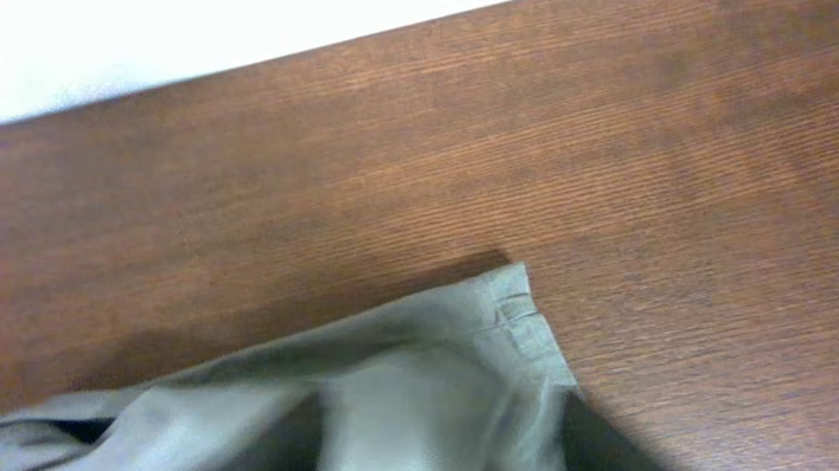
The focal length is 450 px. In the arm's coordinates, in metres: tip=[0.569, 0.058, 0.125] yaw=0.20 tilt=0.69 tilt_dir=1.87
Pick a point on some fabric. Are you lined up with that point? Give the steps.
Fabric: at (404, 400)
Where the gripper would land if lowered vertically: (462, 380)
Offset right in the image ≈ -0.027 m
Offset up in the image ≈ -0.010 m
Image right, in the arm's axes = (cos(yaw), sin(yaw)) = (cos(0.20), sin(0.20)) = (0.980, 0.199)
Image up, in the arm's axes = (-sin(yaw), cos(yaw)) = (-0.199, 0.980)
Move = offset right × image right + offset up × image up = -0.027 × (0.980, 0.199) + (-0.010) × (-0.199, 0.980) = (-0.024, -0.015) m
Goal = tip + move = (0.569, 0.058) + (-0.024, -0.015) = (0.545, 0.043) m
Length of the move = √((-0.024)² + (-0.015)²) = 0.028 m
Lined up (within 0.02 m)? 0.028 ≥ 0.02, so no
